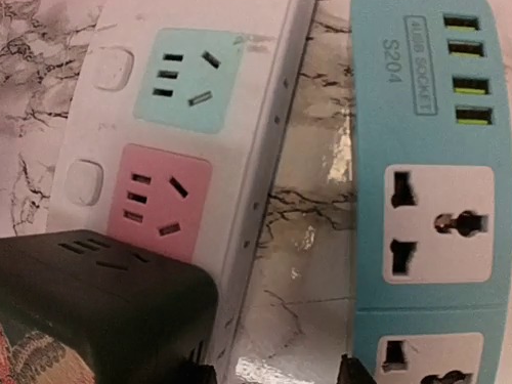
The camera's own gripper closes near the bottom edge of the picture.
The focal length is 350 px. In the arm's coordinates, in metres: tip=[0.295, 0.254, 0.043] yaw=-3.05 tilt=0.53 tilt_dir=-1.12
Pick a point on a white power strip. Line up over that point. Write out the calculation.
White power strip: at (166, 168)
Going straight down, the gripper lands at: (292, 338)
Gap right in the image ≈ -0.034 m
Gap up in the image ≈ 0.062 m
Image right, in the arm's axes = (cos(yaw), sin(yaw)) = (cos(-3.05), sin(-3.05)) = (-0.996, -0.091)
Image up, in the arm's axes = (-sin(yaw), cos(yaw)) = (0.091, -0.996)
Move = gap right · image right + gap up · image up = -0.034 · (-0.996, -0.091) + 0.062 · (0.091, -0.996) = (0.040, -0.059) m
Target = tip + move = (0.295, 0.254) + (0.040, -0.059) = (0.335, 0.195) m
Distance to move = √(0.040² + (-0.059)²) = 0.071 m
Already lined up (within 0.02 m)? 0.071 ≥ 0.02, so no
